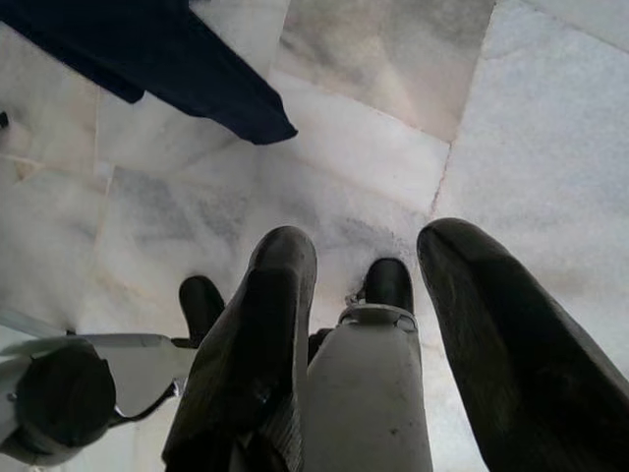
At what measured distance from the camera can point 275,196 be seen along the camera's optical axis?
0.64 m

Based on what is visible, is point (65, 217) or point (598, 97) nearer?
point (598, 97)

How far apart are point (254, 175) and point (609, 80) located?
531mm

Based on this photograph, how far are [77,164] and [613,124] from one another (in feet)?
2.82

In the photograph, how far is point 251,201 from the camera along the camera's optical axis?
64.6cm

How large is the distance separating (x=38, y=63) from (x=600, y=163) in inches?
37.27

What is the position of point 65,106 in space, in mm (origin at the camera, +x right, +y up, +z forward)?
(-454, 227, 711)

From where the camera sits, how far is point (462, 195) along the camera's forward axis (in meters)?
0.58

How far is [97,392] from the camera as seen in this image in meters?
0.34

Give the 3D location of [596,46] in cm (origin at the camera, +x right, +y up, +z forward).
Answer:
(39.0, 25.8, 55.1)

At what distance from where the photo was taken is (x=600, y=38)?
0.55m

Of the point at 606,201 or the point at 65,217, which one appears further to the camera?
the point at 65,217

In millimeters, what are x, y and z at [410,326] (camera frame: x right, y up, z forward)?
(100, -101, 420)

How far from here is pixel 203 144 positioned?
66.1 cm

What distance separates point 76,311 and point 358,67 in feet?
2.11

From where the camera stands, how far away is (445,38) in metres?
0.59

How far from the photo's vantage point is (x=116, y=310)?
69.1 centimetres

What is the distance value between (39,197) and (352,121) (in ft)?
1.92

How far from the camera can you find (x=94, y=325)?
2.296 ft

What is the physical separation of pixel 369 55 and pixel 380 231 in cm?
27.2
